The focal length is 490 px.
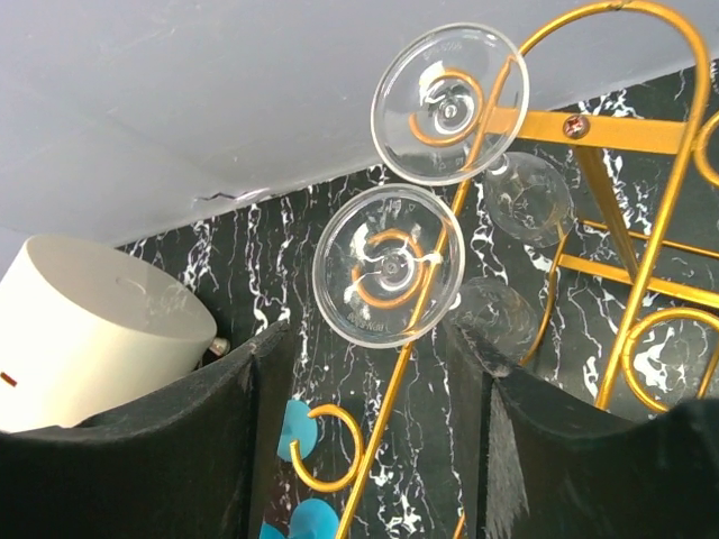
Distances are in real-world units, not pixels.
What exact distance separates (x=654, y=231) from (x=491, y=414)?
0.112m

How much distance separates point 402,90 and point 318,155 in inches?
17.37

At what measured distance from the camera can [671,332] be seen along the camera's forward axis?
0.423 meters

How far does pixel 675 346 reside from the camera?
1.374ft

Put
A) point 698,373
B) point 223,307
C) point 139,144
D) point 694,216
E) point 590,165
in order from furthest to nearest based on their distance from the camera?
point 223,307
point 139,144
point 694,216
point 698,373
point 590,165

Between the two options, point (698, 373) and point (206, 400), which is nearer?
point (206, 400)

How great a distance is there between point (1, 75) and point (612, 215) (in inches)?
22.86

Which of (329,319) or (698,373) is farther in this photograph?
(698,373)

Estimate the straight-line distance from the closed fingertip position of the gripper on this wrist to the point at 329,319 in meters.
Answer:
0.060

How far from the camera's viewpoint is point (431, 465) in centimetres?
51.4

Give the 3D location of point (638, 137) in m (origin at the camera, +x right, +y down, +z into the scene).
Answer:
(0.099, -0.047, 0.166)

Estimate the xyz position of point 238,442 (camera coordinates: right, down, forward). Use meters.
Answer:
(-0.022, 0.032, 0.090)

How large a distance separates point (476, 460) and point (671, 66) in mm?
533

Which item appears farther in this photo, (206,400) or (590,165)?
(590,165)

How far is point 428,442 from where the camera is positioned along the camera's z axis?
1.712 ft

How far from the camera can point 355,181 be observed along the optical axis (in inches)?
25.86

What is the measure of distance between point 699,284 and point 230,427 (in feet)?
1.544

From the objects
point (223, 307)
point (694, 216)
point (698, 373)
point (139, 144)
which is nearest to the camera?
point (698, 373)

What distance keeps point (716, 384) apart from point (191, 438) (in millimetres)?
472

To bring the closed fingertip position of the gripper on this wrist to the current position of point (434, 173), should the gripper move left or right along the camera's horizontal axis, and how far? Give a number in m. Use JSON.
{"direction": "right", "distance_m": 0.029}

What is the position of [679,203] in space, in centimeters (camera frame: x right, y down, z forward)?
(30.6, -6.3, 44.3)

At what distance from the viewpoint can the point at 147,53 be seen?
480 millimetres

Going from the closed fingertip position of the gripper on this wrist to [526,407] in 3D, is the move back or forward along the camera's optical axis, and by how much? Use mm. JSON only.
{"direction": "back", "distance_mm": 70}

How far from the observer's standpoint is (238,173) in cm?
69.7

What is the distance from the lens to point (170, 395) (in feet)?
0.297

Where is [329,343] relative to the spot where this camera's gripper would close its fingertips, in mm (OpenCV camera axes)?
(-39, 74, 470)

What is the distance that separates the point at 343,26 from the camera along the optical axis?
1.447 feet
